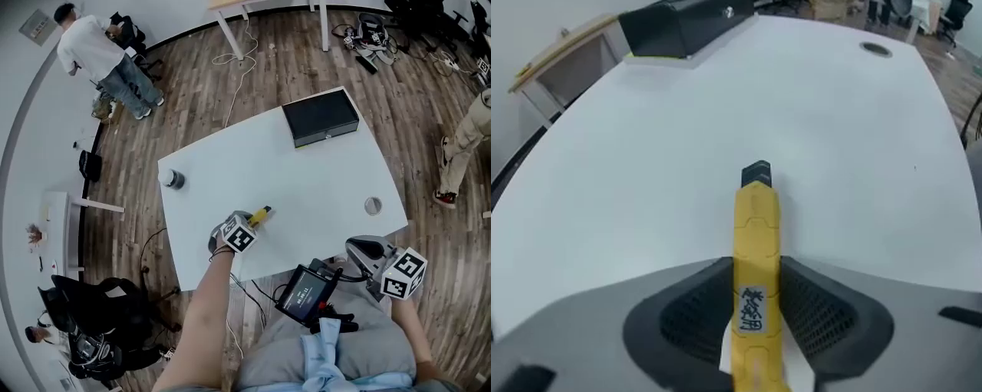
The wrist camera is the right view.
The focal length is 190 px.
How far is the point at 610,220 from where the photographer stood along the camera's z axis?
6.05 inches

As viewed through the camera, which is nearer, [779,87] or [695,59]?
[779,87]

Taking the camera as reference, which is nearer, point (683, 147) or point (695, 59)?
point (683, 147)

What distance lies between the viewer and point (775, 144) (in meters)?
0.165

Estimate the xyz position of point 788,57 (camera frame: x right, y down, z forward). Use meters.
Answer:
(0.076, -0.209, 0.232)

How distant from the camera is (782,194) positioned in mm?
144

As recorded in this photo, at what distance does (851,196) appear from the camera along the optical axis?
0.442 feet

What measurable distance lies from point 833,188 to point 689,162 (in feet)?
0.415

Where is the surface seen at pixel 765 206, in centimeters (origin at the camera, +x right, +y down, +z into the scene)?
(1.6, 0.6, 10.5)

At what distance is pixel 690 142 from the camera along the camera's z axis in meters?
0.180

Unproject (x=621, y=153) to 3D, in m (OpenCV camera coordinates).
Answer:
(-0.124, -0.042, 0.187)

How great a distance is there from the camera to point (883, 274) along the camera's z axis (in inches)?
4.23

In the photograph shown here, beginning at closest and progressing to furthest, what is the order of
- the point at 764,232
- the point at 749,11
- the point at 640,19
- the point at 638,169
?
the point at 764,232
the point at 638,169
the point at 640,19
the point at 749,11

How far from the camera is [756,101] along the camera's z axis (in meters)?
0.193

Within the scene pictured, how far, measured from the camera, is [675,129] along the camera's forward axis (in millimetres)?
190

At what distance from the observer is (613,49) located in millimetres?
1593

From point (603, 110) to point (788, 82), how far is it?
264mm

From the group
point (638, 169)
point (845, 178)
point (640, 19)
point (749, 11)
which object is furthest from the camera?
point (749, 11)

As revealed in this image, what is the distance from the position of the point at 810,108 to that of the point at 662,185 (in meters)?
0.168

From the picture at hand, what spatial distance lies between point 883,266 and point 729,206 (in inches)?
4.77

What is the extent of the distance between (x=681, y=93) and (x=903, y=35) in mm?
3985

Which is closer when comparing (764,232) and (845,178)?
(764,232)

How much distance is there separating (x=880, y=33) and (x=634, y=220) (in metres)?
3.676
